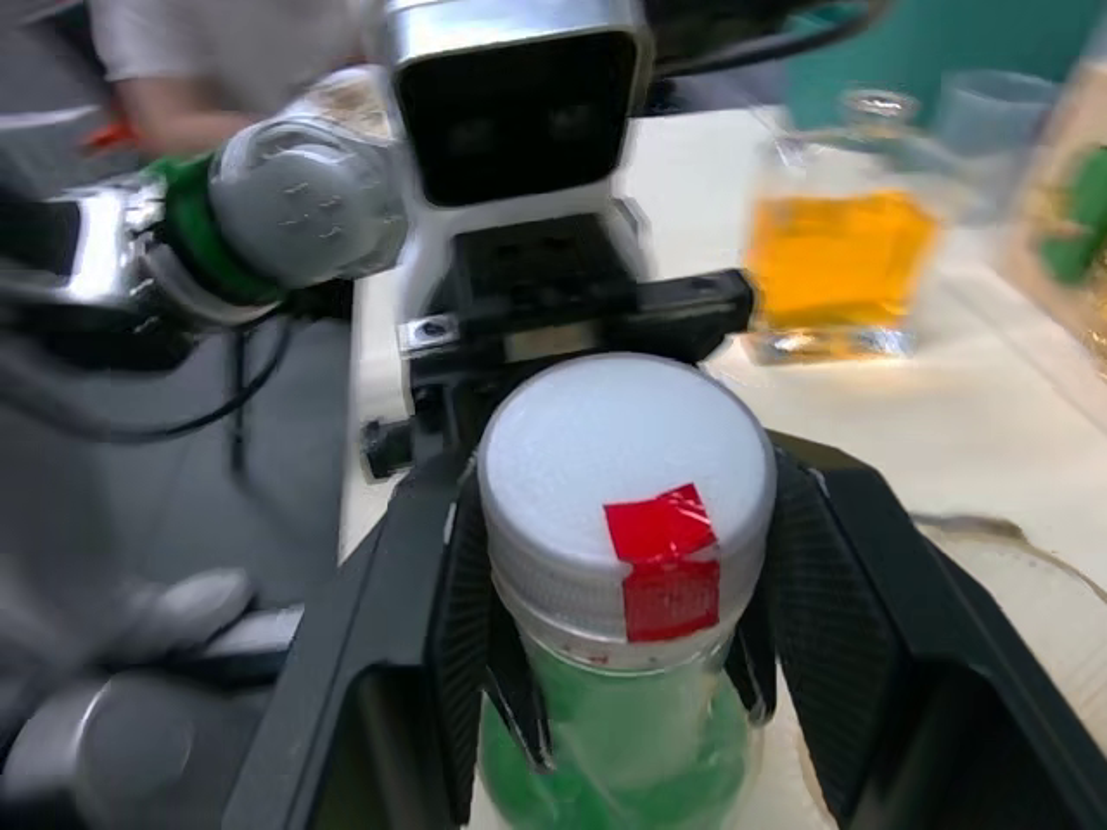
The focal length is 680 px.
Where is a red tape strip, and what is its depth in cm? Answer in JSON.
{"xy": [670, 588], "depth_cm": 7.2}
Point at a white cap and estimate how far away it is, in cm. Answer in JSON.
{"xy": [606, 431], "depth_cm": 8.2}
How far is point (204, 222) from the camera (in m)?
0.233
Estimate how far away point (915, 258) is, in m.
0.358
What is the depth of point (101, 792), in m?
0.345
